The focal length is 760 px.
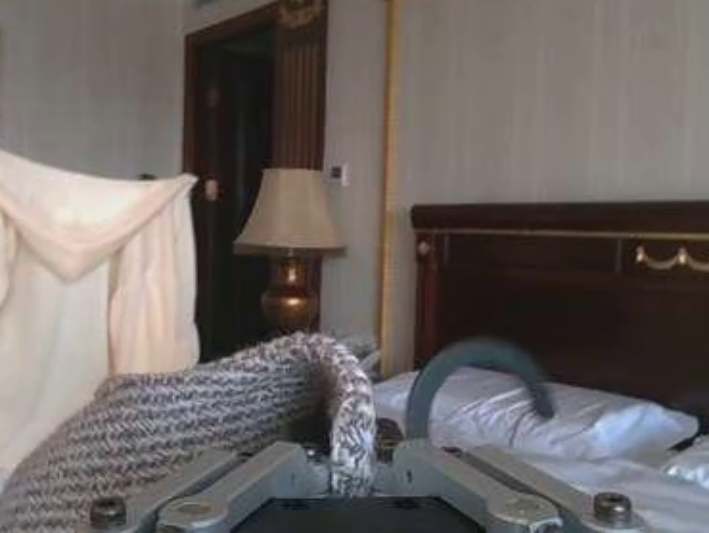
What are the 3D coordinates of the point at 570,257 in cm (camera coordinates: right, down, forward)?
(60.7, -2.5, 219.1)

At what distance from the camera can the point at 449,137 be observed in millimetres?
2587

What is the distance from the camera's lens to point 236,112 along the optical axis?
395.5 centimetres

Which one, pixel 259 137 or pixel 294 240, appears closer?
pixel 294 240

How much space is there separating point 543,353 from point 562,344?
7.3 cm

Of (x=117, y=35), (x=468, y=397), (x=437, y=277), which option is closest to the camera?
(x=468, y=397)

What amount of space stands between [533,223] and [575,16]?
61.0 centimetres

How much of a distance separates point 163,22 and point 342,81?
1.39 m

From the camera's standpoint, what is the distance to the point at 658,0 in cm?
205.6

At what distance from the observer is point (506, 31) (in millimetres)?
2411

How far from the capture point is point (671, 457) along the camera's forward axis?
1705 millimetres

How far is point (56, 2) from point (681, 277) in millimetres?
2991

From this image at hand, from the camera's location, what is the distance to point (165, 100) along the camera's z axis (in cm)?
388.5

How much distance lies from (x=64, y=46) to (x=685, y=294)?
2932mm

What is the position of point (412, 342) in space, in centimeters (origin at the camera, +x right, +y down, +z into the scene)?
(19.8, 26.2, 264.0)

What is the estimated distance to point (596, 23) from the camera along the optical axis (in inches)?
86.04

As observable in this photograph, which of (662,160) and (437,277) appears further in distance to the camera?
(437,277)

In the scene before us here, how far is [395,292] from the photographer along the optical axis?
9.116 ft

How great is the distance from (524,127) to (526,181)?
0.17 metres

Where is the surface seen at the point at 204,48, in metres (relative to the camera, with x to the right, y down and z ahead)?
(-0.772, -1.115, 3.810)

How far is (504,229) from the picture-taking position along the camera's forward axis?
7.718 feet

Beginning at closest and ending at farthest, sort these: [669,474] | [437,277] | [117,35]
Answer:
[669,474] < [437,277] < [117,35]

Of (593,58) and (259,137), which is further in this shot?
(259,137)
